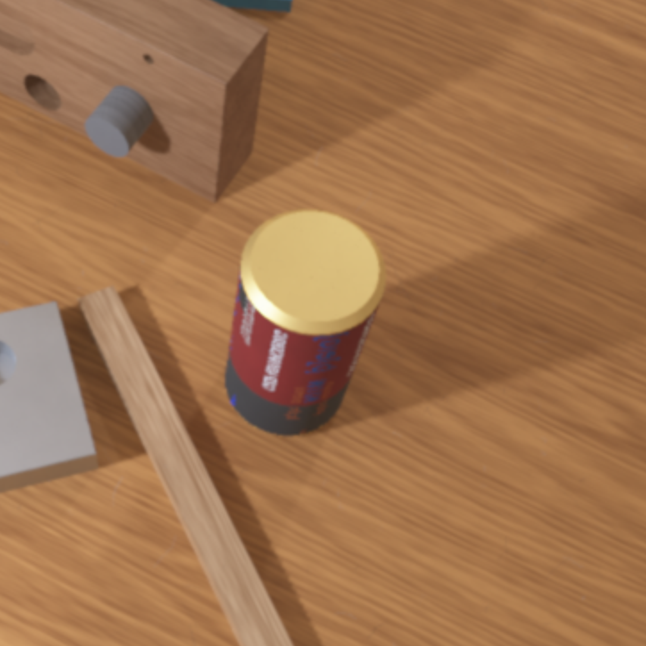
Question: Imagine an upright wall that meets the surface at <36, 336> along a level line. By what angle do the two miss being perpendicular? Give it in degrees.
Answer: approximately 0°

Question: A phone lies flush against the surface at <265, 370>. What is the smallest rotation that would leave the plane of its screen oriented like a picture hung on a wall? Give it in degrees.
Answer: approximately 0°

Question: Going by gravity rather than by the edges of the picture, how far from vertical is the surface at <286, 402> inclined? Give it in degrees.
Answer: approximately 0°

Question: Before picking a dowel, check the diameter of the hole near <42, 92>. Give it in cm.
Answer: approximately 2.7 centimeters

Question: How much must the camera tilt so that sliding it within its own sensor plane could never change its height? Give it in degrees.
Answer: approximately 31°

